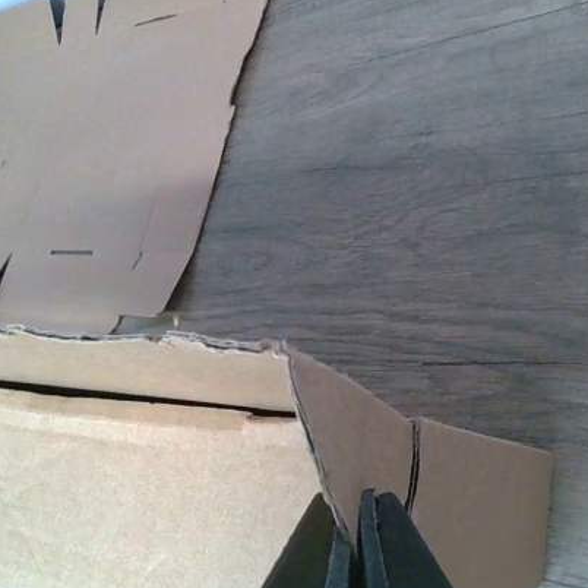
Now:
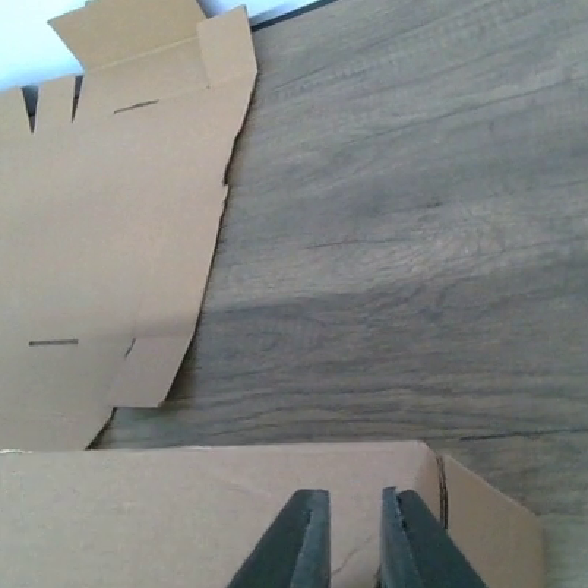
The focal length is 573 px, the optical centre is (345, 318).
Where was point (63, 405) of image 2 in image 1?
[77, 311]
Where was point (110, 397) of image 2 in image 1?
[117, 306]
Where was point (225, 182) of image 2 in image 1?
[233, 102]
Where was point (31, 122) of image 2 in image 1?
[58, 33]
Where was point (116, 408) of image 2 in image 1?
[122, 317]
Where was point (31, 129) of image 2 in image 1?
[58, 40]
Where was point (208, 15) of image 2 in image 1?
out of view
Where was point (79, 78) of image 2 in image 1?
out of view
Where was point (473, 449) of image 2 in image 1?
[432, 374]
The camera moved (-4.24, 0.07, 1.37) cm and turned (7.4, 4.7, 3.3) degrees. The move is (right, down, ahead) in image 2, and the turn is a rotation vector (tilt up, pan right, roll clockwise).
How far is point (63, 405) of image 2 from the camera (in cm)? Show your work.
Same point in image 1: (77, 311)
Lens distortion: small
With the camera's turn undone = (77, 311) rotated by (-7.4, -4.7, -3.3) degrees = (17, 404)
Shift in x = 17 - 63 = -46 px
Pixels from centre = 17 - 345 = -328 px
Depth = (focal length * move right - pixels from centre * move ahead) / shift = (573 * (-4.24) - (-328) * 1.37) / (-46) = (-2429.52 - (-449.36)) / (-46) = -1980.16 / (-46) = 43.0 cm
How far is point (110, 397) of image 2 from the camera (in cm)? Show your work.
Same point in image 1: (117, 306)
Lens distortion: small
With the camera's turn undone = (117, 306) rotated by (-7.4, -4.7, -3.3) degrees = (60, 396)
Shift in x = 60 - 110 = -50 px
Pixels from centre = 60 - 345 = -285 px
Depth = (focal length * move right - pixels from centre * move ahead) / shift = (573 * (-4.24) - (-285) * 1.37) / (-50) = (-2429.52 - (-390.45)) / (-50) = -2039.07 / (-50) = 40.8 cm
